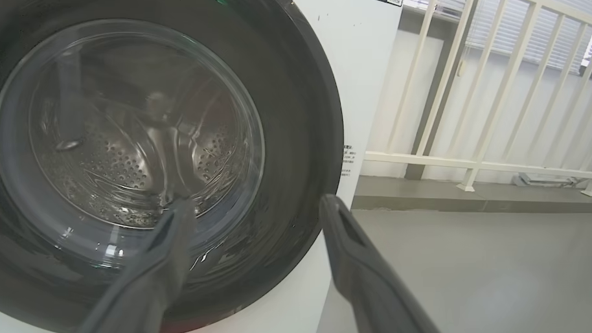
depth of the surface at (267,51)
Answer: 34.7 centimeters
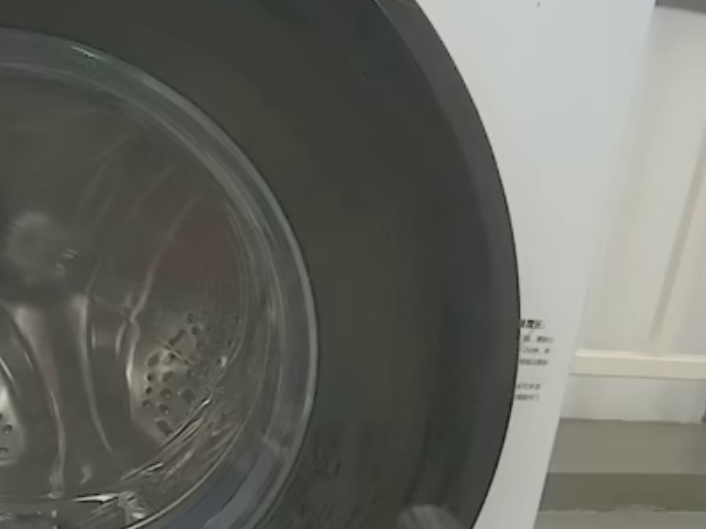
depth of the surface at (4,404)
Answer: 44.7 centimeters
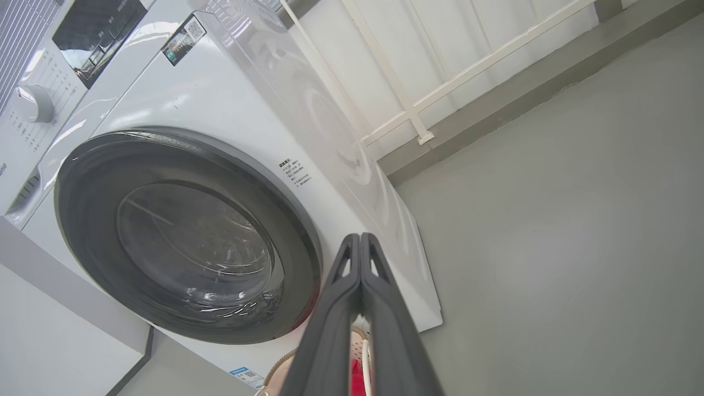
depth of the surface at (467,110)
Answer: 125.0 centimeters
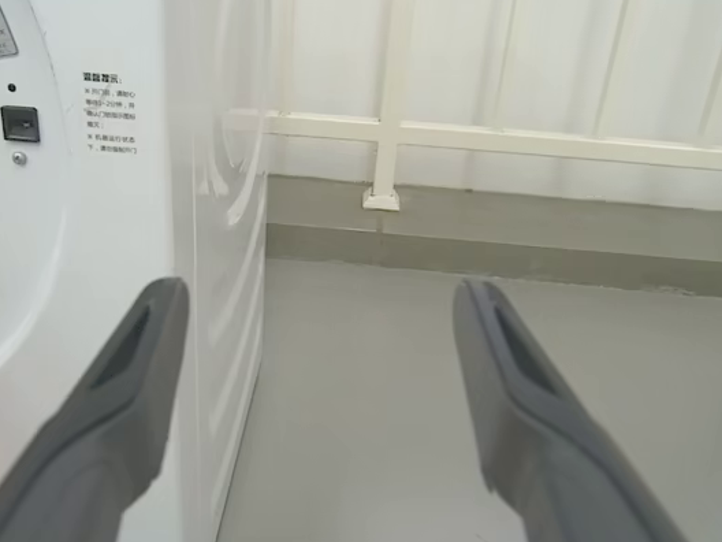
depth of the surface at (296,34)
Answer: 128.4 centimeters
